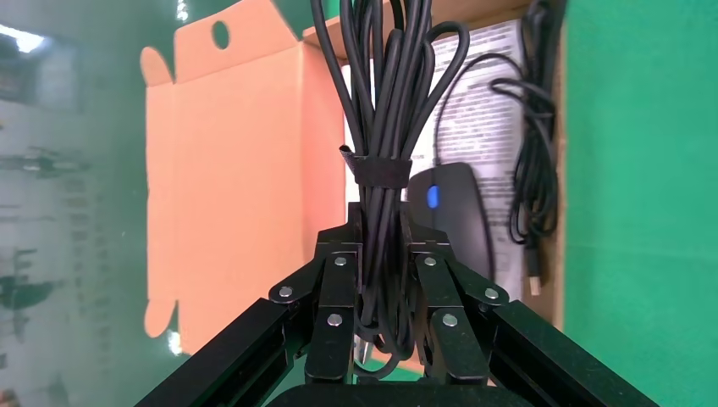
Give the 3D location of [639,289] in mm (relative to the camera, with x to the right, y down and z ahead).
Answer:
(143, 42, 186)

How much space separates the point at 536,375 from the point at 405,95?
0.095 m

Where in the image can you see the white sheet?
[483, 94]

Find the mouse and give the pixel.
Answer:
[458, 213]

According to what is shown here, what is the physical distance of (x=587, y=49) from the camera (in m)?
0.193

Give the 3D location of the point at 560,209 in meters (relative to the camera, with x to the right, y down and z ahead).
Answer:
(0.108, 0.001, 0.197)

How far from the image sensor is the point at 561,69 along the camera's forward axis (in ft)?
0.643

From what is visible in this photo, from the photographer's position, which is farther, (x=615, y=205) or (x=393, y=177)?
(x=615, y=205)

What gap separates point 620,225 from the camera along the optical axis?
0.622ft

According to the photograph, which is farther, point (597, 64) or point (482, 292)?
point (597, 64)

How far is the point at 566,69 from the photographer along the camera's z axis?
199 millimetres

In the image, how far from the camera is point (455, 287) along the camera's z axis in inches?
4.49

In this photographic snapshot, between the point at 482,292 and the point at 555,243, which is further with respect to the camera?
the point at 555,243

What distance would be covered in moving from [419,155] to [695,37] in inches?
5.73

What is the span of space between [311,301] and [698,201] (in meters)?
0.187

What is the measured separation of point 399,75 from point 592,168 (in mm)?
131

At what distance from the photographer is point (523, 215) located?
0.693 feet

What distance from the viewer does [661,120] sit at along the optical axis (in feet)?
0.583

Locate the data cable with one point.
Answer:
(381, 127)

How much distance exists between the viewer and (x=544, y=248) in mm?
208
